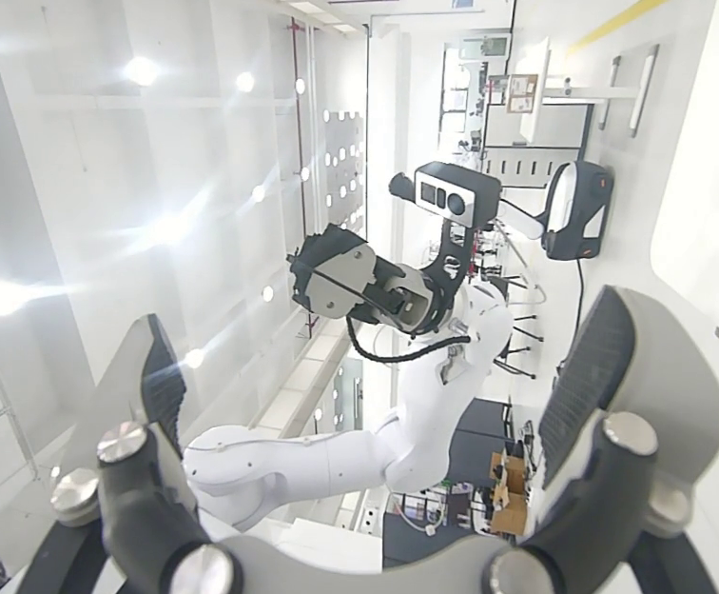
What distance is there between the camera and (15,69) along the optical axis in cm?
334.0

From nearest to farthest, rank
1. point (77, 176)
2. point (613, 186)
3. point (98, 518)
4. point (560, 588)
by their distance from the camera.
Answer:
point (560, 588) < point (98, 518) < point (613, 186) < point (77, 176)

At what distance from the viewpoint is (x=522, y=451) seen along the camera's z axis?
5.181 meters

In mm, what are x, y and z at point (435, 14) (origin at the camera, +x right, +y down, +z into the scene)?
(1257, -4657, 6791)

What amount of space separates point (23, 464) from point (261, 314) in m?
3.647

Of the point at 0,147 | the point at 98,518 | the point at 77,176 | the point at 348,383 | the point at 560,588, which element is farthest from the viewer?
the point at 348,383

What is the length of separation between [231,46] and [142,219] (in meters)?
2.950

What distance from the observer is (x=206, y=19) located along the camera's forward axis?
5.421m

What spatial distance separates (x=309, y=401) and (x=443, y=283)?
24.241 ft

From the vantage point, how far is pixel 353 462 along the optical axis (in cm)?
62.6

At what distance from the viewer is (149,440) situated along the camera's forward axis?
0.311 ft

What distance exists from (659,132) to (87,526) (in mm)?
2770

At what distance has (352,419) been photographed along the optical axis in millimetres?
8437

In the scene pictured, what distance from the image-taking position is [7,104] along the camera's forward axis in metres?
3.277

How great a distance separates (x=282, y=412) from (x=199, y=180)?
3.989 metres

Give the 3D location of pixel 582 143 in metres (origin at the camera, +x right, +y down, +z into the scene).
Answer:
(1.767, -1.216, 3.259)

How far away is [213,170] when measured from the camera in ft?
18.800

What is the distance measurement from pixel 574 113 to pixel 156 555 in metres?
3.873

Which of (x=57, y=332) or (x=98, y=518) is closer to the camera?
(x=98, y=518)

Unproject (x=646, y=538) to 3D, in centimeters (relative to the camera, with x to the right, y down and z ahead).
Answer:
(5.8, 4.8, 8.5)

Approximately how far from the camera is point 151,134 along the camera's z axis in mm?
4686

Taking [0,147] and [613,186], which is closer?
[613,186]

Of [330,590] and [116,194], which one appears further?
[116,194]
